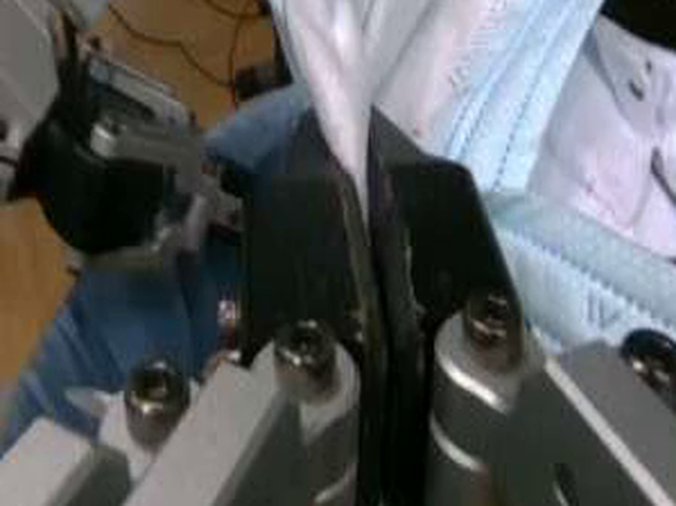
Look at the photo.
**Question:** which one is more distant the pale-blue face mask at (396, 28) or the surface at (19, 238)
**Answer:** the surface at (19, 238)

